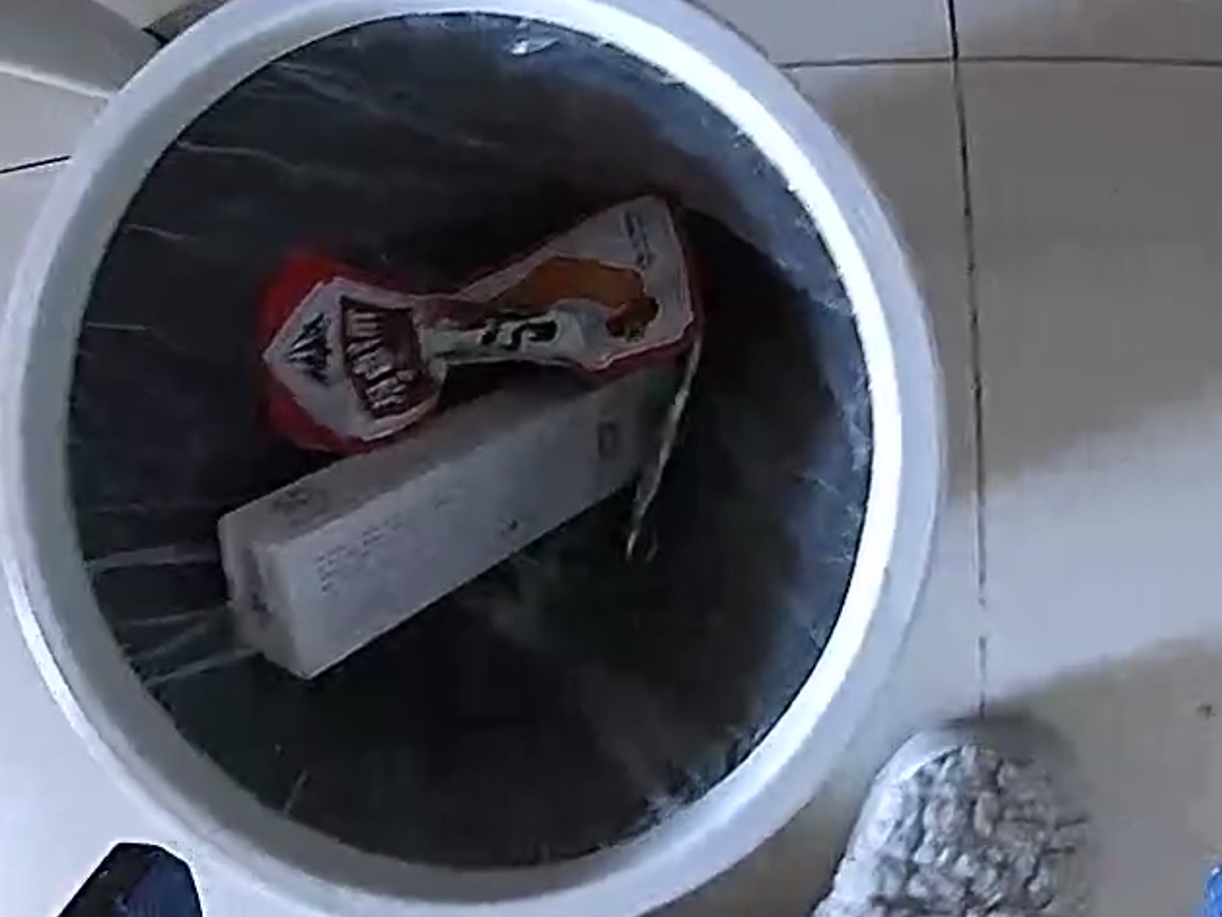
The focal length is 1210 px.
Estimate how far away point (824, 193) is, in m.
0.272
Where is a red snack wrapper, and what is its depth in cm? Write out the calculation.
Pixel: (604, 302)
Edges: (262, 362), (694, 289)
Size in pixels = sqrt((694 - 262)^2 + (362 - 289)^2) = 438 px
True size: about 15.3 cm
Distance from the camera = focal length * true size / size in pixels = 1210 * 15.3 / 438 = 42.3 cm
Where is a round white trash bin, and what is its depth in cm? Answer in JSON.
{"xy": [571, 740], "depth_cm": 37.6}
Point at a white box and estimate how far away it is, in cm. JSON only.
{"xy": [355, 548], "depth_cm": 35.8}
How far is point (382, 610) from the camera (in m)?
0.371
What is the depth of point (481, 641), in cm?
44.6
